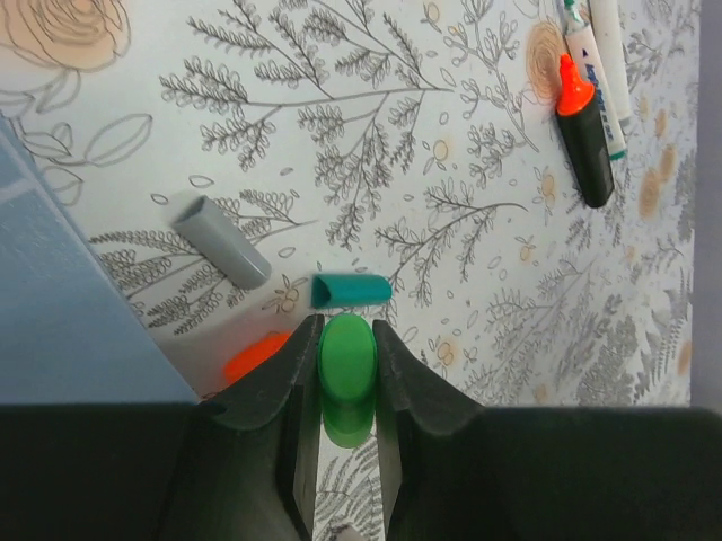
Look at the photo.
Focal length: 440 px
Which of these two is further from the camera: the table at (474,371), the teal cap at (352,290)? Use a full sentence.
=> Looking at the table at (474,371) and the teal cap at (352,290), the one further back is the table.
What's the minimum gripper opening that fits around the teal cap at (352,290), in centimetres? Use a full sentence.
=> To fit around the teal cap at (352,290), the fingers should spread 1.3cm.
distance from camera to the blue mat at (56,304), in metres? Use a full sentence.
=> Measured from the camera, the blue mat at (56,304) is 0.111m away.
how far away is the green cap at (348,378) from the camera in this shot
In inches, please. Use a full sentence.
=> The camera sees the green cap at (348,378) at a depth of 4.3in.
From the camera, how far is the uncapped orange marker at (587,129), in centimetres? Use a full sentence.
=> Seen from the camera, the uncapped orange marker at (587,129) lies at a depth of 24.1cm.
